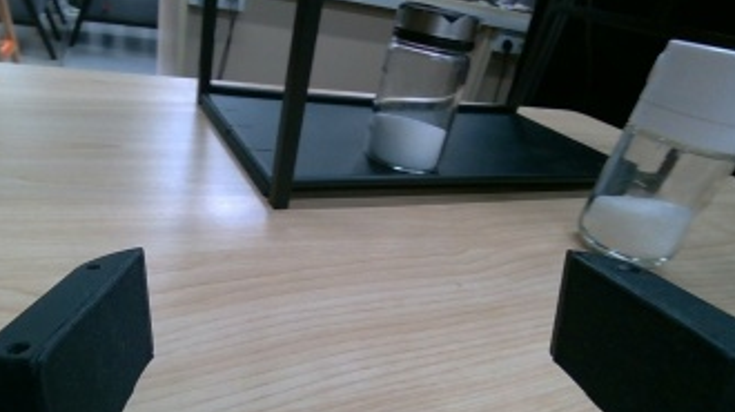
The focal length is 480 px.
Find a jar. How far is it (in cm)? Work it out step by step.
Pixel: (424, 76)
Opposite edges: (381, 80), (459, 99)
Size in pixels = sqrt((459 - 381)**2 + (99 - 80)**2) = 80 px
Physical size ~ 5.5 cm
Depth = focal length * physical size / size in pixels = 480 * 5.5 / 80 = 33.0 cm
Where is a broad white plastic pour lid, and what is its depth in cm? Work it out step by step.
Pixel: (709, 101)
Opposite edges: (698, 148), (717, 50)
Size in pixels = sqrt((717 - 698)**2 + (148 - 50)**2) = 100 px
Physical size ~ 4.9 cm
Depth = focal length * physical size / size in pixels = 480 * 4.9 / 100 = 23.5 cm
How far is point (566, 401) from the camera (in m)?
0.192
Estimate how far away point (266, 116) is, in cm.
40.2
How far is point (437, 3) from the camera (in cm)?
159.6
